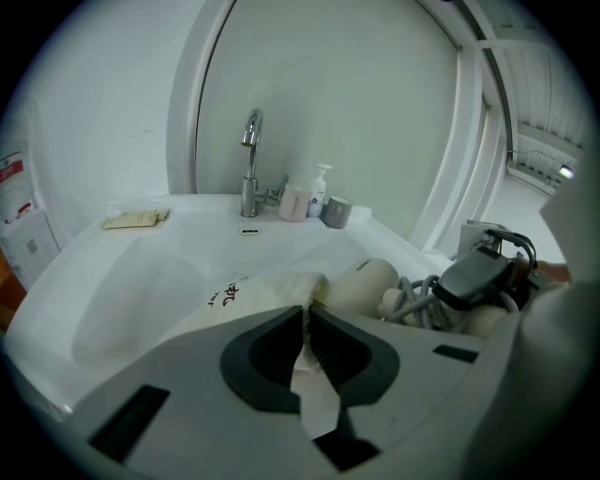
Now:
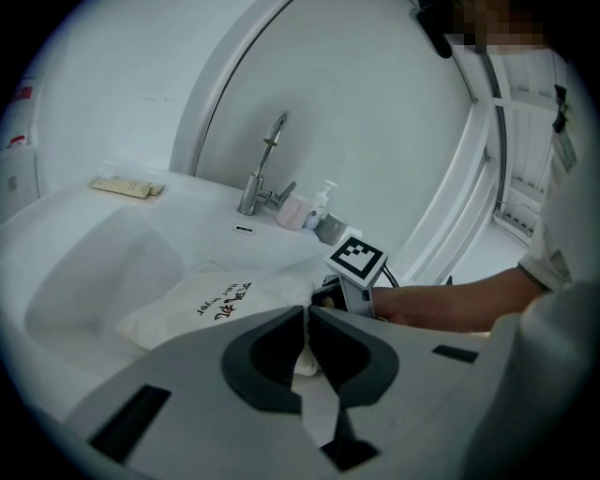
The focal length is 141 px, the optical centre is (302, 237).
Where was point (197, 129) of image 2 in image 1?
[185, 149]
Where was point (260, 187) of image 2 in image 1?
[255, 187]
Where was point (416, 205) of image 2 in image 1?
[424, 169]
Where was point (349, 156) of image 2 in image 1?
[340, 134]
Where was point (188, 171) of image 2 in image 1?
[188, 189]
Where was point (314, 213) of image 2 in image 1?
[315, 200]
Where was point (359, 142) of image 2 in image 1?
[347, 117]
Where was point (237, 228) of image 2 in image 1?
[243, 231]
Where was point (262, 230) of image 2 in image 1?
[267, 228]
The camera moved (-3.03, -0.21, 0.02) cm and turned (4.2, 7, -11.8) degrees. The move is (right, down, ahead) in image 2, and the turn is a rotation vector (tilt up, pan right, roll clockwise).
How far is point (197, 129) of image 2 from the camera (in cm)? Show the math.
In image 1: (185, 149)
Lens distortion: too large to triangulate
Depth by eye ≈ 34.5 cm
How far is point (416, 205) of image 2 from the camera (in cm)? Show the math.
In image 1: (424, 169)
Lens distortion: too large to triangulate
Depth by eye ≈ 89.8 cm
